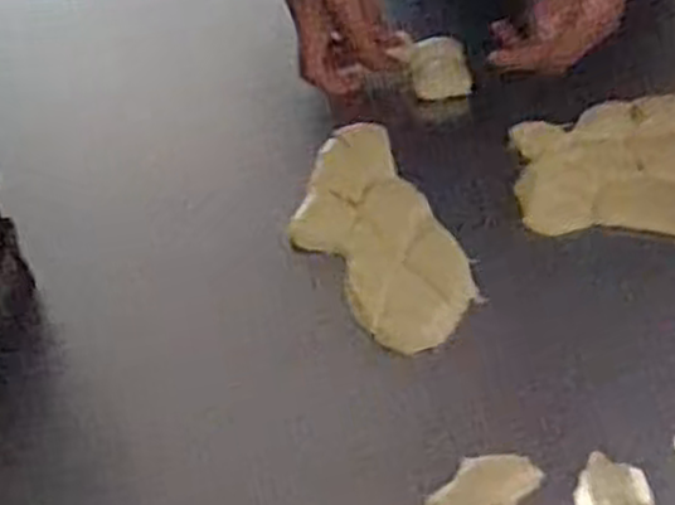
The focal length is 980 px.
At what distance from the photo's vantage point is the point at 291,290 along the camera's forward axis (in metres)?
0.803

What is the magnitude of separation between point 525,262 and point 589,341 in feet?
0.264

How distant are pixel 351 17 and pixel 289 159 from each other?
0.463ft

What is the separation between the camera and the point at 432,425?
2.575 feet

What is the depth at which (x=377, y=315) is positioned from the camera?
0.612 metres

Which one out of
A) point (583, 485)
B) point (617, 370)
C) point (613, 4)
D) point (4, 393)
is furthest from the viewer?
point (617, 370)

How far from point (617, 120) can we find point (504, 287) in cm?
16.3

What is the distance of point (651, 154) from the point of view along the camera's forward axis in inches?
27.21

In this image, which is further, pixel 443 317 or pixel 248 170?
pixel 248 170

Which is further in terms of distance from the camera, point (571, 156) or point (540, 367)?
point (540, 367)

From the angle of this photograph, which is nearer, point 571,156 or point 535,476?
point 535,476

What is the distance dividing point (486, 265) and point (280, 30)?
0.827 ft

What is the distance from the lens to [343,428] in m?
0.789

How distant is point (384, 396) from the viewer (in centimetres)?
79.1

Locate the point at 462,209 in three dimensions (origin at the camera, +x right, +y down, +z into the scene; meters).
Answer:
(0.102, -0.035, 0.792)

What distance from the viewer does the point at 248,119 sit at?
0.794m

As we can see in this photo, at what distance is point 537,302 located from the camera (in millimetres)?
784

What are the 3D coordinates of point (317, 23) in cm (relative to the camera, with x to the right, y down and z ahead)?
(-1.4, -16.5, 70.3)

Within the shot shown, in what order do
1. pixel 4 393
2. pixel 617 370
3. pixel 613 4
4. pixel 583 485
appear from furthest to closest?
pixel 617 370 > pixel 613 4 > pixel 4 393 > pixel 583 485

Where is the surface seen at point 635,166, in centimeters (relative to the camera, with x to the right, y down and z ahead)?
(21.2, -6.1, 68.6)

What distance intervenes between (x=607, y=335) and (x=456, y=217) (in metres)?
0.152

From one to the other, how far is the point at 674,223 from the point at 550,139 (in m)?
0.105

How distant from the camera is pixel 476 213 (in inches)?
31.04
